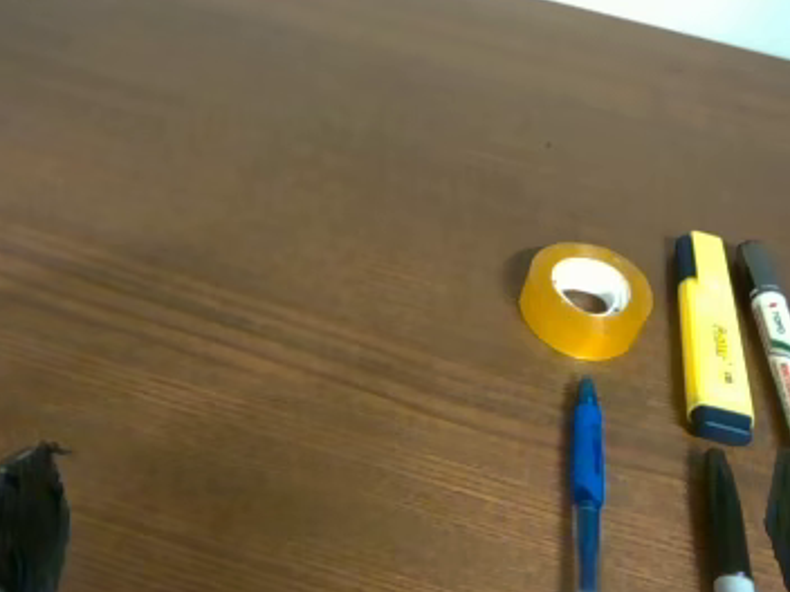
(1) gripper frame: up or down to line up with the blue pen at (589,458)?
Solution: down
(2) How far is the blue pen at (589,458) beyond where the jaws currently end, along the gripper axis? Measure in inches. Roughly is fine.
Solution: about 5 in
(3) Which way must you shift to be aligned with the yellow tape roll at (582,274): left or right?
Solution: right
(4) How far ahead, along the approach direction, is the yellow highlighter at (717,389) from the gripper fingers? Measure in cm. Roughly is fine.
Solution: about 17 cm
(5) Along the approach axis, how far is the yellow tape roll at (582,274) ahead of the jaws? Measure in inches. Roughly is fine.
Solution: about 9 in
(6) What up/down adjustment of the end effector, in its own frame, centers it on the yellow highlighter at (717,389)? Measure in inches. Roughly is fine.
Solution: down 4 in
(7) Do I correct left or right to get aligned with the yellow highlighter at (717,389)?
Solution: right
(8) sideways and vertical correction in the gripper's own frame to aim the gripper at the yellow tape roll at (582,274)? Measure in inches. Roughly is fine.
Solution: right 3 in, then down 4 in
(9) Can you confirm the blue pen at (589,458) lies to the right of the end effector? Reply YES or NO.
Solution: YES
